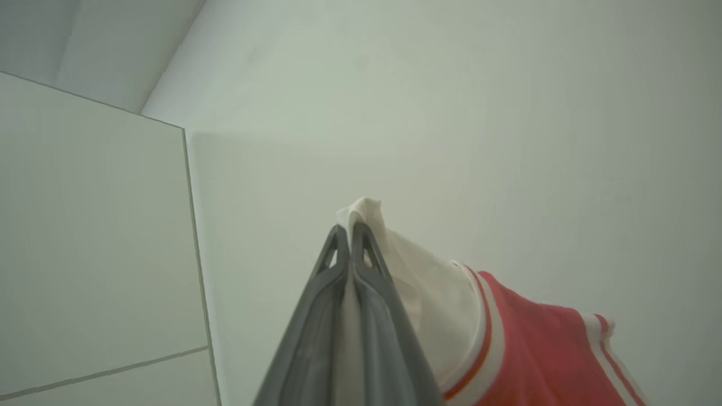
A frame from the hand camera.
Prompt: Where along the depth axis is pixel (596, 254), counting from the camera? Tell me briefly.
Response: 14.0 in or so.

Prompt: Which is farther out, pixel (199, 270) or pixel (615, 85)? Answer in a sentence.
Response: That would be pixel (199, 270).

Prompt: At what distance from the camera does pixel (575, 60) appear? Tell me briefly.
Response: About 15.0 in from the camera.

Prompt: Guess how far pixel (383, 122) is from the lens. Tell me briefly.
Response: About 21.6 in.

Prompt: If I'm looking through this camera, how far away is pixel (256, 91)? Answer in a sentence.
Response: It's about 29.7 in away.

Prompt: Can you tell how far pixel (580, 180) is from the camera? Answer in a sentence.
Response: It's roughly 14.6 in from the lens.

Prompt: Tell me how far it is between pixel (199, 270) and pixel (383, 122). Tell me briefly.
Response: Roughly 26.7 in.

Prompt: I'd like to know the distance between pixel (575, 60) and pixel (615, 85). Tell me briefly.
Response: Roughly 2.5 in in a straight line.

